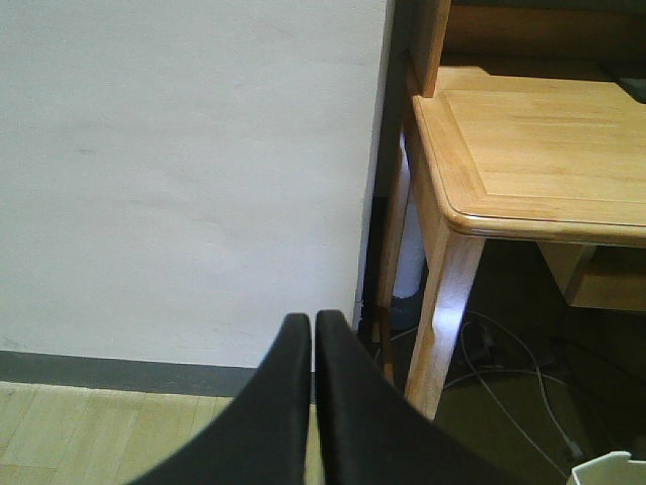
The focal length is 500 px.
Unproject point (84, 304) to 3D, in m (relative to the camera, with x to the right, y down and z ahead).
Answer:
(-0.461, 0.168, 1.022)

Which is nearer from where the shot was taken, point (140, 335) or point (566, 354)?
point (140, 335)

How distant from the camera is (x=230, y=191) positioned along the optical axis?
83.7 cm

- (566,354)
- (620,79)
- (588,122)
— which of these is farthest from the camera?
(566,354)

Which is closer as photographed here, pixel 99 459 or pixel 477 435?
pixel 99 459

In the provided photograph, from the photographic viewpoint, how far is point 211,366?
43.65 inches

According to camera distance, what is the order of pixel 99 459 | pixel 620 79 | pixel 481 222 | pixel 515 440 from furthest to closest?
1. pixel 515 440
2. pixel 99 459
3. pixel 620 79
4. pixel 481 222

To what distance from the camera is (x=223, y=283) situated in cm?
96.2

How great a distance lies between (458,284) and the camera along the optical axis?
0.56 metres

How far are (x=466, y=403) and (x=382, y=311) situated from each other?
0.28m

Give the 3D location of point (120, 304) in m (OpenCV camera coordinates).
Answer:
(-0.385, 0.167, 1.014)

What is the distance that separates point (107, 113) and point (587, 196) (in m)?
0.66

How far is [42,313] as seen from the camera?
104.6 cm

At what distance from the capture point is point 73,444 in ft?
3.50

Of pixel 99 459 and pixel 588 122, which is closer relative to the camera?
pixel 588 122

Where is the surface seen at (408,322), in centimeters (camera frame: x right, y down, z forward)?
(25.7, 26.9, 132.9)

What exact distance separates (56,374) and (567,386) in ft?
3.98

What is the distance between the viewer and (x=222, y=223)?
877mm

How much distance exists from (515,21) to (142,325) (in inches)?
35.96

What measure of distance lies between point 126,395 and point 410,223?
30.06 inches

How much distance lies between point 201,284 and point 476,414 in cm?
70.3

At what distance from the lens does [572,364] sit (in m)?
1.28

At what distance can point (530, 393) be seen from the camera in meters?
1.21
